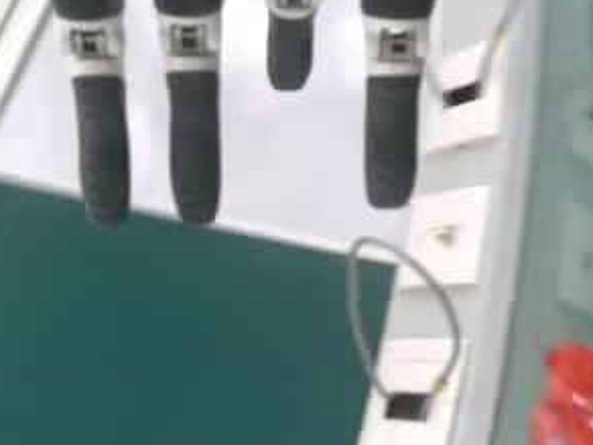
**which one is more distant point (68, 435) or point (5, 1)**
Point (5, 1)

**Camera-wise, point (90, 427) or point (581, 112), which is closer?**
Point (581, 112)

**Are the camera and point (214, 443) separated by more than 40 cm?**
Yep

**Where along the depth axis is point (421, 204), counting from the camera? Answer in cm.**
68.9 cm

